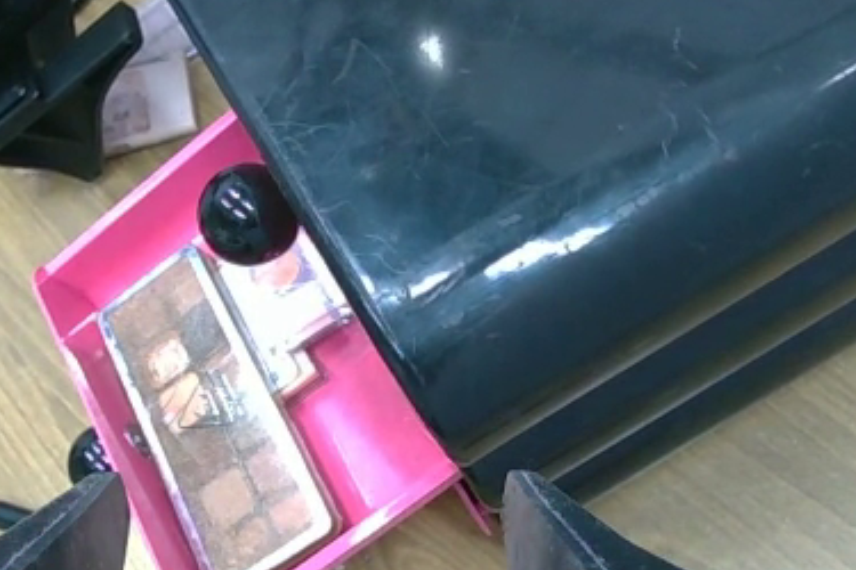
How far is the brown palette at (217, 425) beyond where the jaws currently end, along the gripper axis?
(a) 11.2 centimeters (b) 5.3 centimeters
(a)
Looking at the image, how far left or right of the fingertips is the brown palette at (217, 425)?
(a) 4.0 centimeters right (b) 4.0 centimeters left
(b)
